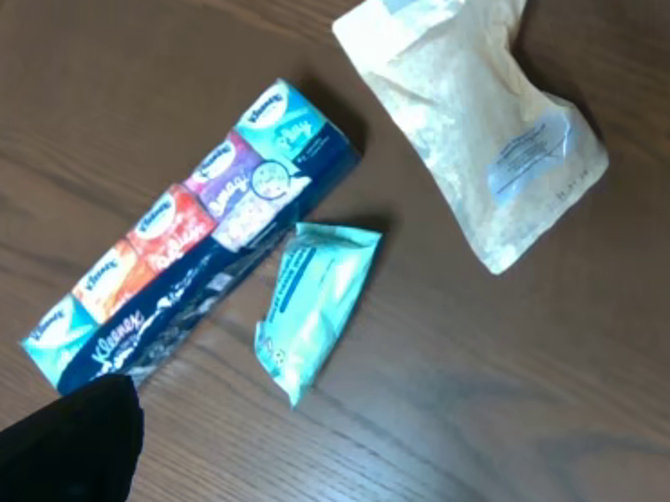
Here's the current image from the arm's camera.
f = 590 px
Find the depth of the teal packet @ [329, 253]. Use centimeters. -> 39.6 cm.
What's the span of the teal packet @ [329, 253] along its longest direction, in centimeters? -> 11.3 cm.
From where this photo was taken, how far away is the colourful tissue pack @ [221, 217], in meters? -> 0.402 m.
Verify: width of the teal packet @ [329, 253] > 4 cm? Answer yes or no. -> Yes.
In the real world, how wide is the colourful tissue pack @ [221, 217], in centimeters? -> 7.9 cm.
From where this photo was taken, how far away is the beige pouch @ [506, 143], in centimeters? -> 39.6 cm.
